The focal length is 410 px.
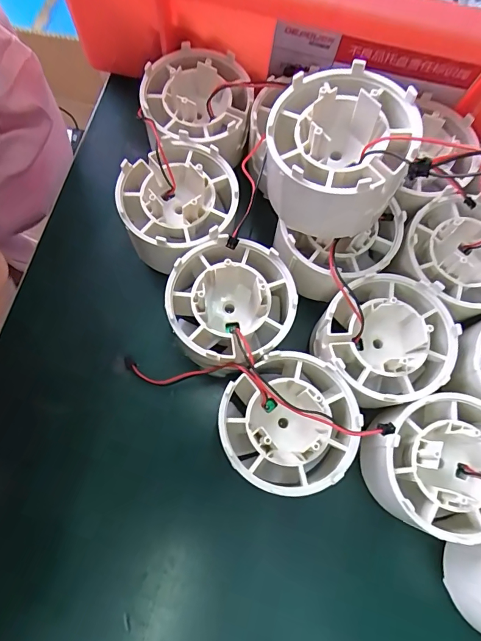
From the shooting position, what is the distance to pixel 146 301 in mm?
198

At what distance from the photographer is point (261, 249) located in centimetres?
17.0

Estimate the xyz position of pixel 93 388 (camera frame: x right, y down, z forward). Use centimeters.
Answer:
(-6.8, 3.2, 18.5)

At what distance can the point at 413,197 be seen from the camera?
183 mm

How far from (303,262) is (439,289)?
0.055 metres

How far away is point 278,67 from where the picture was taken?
0.203 meters

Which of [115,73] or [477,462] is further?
[115,73]

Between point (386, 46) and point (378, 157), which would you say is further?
point (386, 46)

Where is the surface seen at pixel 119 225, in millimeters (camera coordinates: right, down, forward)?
(-63, -49, 211)

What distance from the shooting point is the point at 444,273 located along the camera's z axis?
6.86 inches

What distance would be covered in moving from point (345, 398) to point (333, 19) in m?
0.144

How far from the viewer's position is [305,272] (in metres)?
0.175

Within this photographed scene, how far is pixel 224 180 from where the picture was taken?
18.4 cm

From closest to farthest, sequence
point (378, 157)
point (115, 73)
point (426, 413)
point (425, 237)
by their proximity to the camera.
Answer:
point (378, 157), point (426, 413), point (425, 237), point (115, 73)

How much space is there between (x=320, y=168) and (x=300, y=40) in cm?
8.3

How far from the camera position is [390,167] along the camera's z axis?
140mm

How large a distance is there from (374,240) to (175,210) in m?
0.089

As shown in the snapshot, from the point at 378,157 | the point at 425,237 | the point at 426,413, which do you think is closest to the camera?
the point at 378,157

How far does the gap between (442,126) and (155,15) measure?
0.138m

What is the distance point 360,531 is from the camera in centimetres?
18.6

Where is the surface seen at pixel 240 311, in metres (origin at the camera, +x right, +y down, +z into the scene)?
(0.000, -0.004, 0.176)

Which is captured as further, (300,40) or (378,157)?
(300,40)

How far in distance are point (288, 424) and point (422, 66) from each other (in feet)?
0.538
